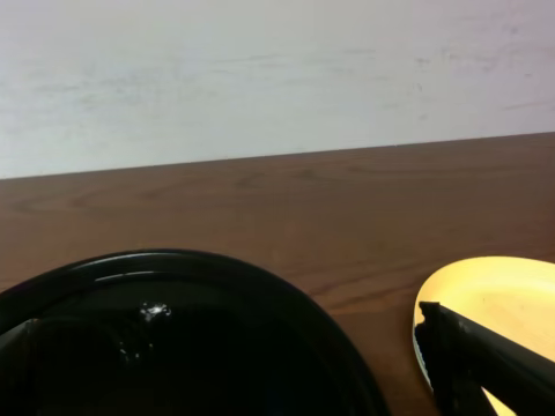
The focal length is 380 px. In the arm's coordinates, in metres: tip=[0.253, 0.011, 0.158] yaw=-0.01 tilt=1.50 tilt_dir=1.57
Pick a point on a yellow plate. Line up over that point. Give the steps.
Yellow plate: at (530, 298)
Going straight down, the gripper lands: below the image
Gap right in the image ≈ 0.232 m
Gap up in the image ≈ 0.161 m
Image right, in the arm's axes = (cos(yaw), sin(yaw)) = (cos(-0.01), sin(-0.01)) = (1.000, -0.010)
Image up, in the arm's axes = (-sin(yaw), cos(yaw)) = (0.010, 1.000)
Move = gap right × image right + gap up × image up = 0.232 × (1.000, -0.010) + 0.161 × (0.010, 1.000) = (0.234, 0.159) m
Goal = tip + move = (0.253, 0.011) + (0.234, 0.159) = (0.487, 0.170) m
Distance to move = √(0.234² + 0.159²) = 0.283 m
Lined up before the move (within 0.02 m)? 0.283 ≥ 0.02, so no
